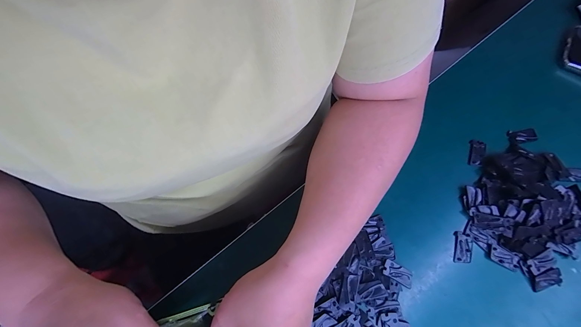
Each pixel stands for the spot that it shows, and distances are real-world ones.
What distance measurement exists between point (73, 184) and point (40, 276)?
0.09 meters

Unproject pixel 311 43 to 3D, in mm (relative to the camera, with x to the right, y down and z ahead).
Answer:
(15, -85, 178)

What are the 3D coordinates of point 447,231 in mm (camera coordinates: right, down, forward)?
(179, 77, 288)

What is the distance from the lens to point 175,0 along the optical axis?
0.15 m

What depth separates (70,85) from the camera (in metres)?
0.16

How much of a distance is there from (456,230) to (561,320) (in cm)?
12.8

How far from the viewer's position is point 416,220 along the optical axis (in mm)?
290

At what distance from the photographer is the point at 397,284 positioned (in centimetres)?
26.8

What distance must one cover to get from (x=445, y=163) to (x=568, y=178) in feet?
0.45

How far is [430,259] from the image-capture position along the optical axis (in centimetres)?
27.8

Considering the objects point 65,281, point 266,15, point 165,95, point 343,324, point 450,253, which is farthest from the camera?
point 450,253

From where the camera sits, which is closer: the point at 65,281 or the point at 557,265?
the point at 65,281

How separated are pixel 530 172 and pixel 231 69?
34.9 centimetres

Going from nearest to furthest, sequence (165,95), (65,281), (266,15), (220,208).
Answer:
(266,15) → (165,95) → (65,281) → (220,208)

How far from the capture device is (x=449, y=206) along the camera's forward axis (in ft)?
0.98

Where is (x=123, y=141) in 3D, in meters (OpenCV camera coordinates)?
(-0.123, -0.016, 0.186)

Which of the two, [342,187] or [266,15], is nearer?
[266,15]

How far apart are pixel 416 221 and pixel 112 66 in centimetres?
31.5

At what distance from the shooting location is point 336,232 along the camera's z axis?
0.21 meters

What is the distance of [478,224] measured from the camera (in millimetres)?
284

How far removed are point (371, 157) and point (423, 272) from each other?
0.485 feet

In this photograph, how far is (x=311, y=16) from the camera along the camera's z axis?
165 millimetres

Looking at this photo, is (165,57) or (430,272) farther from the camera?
(430,272)
